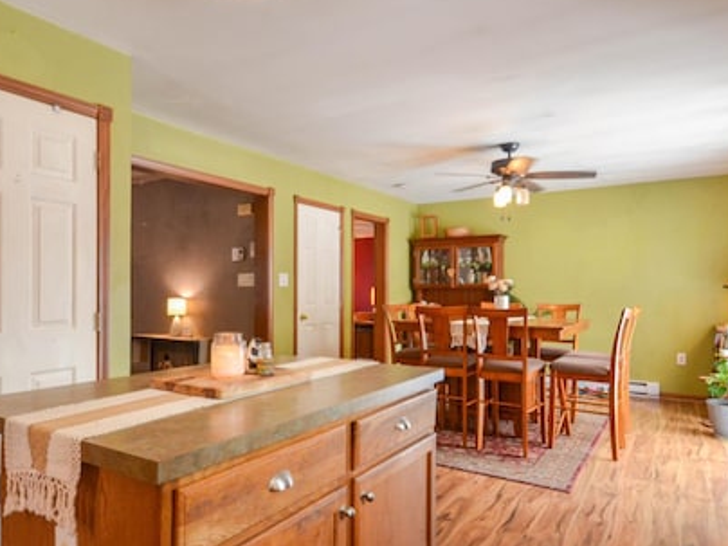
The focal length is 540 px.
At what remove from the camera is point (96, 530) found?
106 cm

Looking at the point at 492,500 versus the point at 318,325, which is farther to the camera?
the point at 318,325

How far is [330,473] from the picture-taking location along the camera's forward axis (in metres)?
1.42

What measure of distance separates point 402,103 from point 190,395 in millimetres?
2294

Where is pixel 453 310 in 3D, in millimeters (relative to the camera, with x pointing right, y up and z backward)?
(593, -248, -3657)

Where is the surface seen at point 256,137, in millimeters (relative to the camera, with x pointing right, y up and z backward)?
(-798, 1006, -3951)

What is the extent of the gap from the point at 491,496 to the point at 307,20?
2.56 m

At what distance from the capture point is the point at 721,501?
2963 mm

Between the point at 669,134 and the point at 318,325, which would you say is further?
the point at 318,325

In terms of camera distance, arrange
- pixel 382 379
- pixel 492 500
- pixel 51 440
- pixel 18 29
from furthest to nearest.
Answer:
pixel 492 500 > pixel 18 29 > pixel 382 379 > pixel 51 440

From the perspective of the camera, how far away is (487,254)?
246 inches

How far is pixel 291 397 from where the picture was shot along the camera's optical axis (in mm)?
1480

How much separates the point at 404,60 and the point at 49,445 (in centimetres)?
219

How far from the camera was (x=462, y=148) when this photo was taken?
4.25 metres

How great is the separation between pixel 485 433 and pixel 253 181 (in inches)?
106

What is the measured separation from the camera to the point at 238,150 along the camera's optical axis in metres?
4.19

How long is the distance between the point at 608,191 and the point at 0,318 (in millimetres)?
5648

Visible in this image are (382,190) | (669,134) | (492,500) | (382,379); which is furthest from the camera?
(382,190)

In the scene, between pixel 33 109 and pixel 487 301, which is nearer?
pixel 33 109

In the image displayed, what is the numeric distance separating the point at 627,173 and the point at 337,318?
3.13 m

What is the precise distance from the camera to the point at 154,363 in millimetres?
5473

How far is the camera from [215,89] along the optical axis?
2.97 m

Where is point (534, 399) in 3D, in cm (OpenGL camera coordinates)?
(123, -91, -400)
